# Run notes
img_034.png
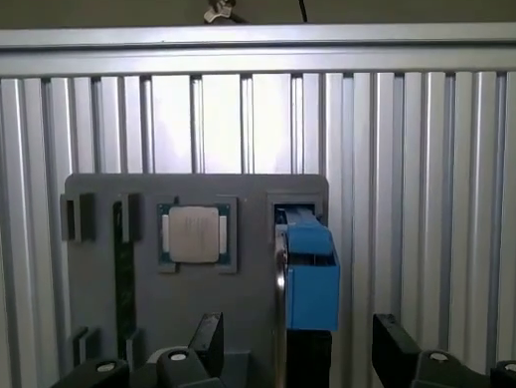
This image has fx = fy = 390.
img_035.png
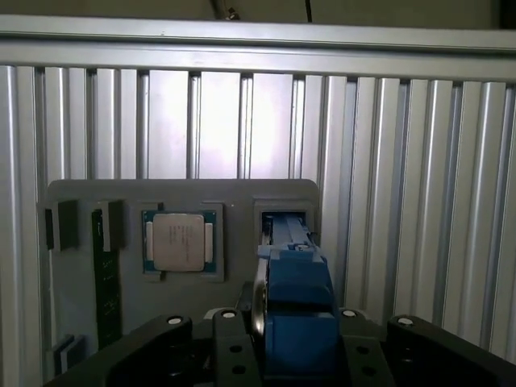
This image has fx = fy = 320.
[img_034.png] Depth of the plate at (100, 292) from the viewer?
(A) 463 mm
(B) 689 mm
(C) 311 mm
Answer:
(C) 311 mm
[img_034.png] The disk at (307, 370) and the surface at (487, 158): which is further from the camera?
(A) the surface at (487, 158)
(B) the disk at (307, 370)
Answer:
(A) the surface at (487, 158)
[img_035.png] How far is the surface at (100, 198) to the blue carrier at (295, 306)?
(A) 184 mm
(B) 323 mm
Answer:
(A) 184 mm
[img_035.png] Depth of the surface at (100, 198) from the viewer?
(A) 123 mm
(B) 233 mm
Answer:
(B) 233 mm
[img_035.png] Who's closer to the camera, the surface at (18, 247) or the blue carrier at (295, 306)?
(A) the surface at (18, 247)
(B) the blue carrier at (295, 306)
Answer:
(B) the blue carrier at (295, 306)
